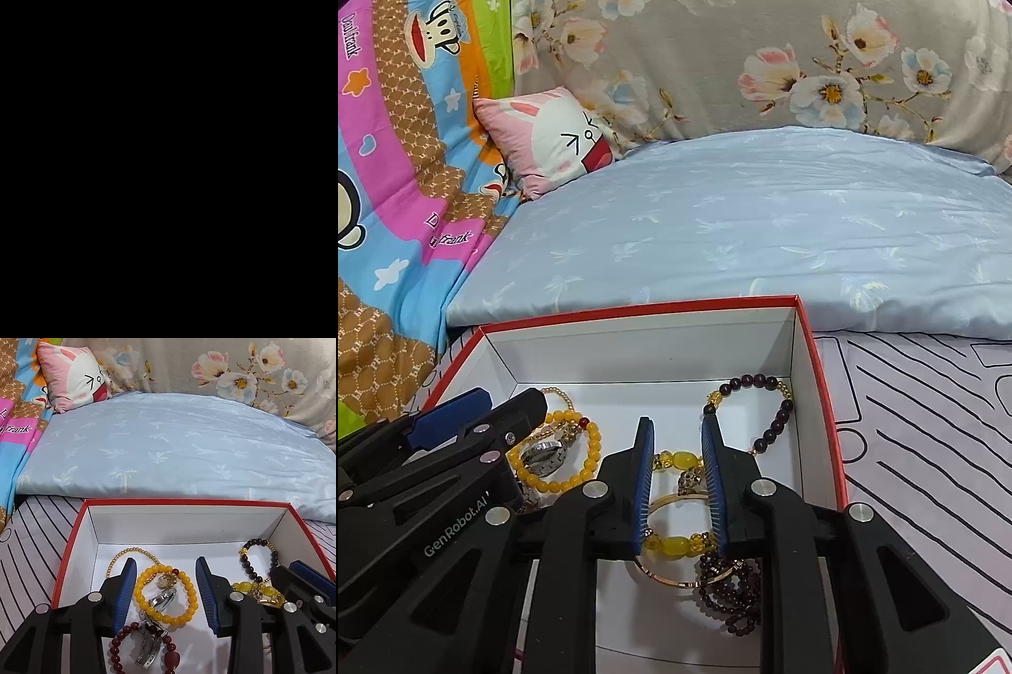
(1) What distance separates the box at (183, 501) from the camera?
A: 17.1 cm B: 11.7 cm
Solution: A
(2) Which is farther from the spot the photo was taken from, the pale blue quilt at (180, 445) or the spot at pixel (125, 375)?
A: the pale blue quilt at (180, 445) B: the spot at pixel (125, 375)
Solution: B
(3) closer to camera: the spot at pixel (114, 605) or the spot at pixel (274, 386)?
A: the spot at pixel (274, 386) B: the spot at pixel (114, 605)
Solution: B
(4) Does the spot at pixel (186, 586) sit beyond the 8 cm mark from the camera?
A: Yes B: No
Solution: A
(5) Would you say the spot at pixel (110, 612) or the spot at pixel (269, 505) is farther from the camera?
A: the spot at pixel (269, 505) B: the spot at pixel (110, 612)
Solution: A
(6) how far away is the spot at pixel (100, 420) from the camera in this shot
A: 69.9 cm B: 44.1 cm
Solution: B
